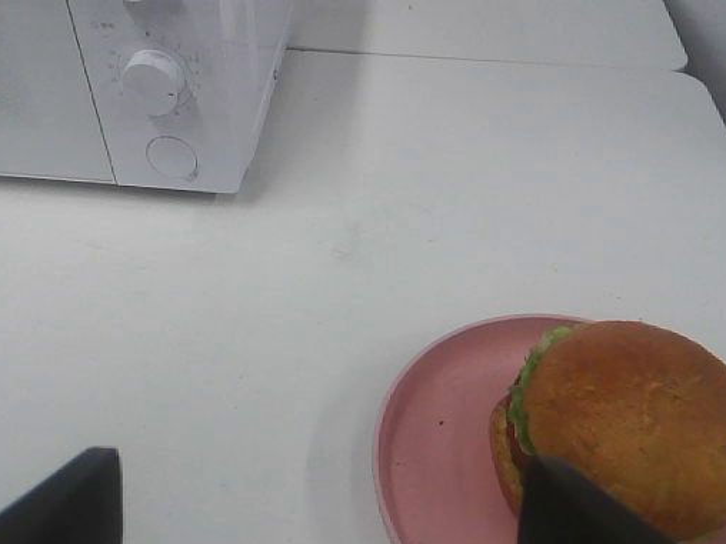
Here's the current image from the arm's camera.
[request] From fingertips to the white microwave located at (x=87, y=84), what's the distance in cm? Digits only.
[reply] 42.4
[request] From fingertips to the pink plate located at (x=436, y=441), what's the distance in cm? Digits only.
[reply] 28.2
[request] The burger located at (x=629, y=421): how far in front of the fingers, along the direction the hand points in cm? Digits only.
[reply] 14.9
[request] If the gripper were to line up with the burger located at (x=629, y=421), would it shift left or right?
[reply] right
